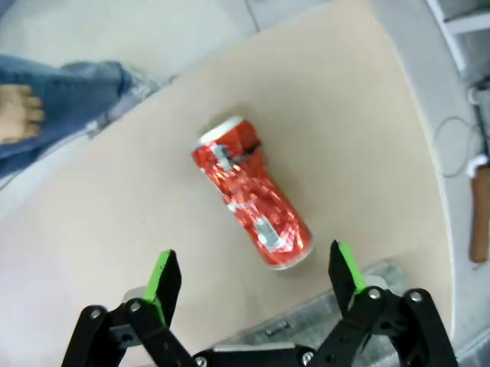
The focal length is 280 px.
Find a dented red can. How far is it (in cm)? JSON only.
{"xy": [227, 153], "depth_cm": 20.4}
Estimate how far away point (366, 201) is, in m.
0.266
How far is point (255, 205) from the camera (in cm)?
21.8
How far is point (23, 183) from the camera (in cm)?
110.5
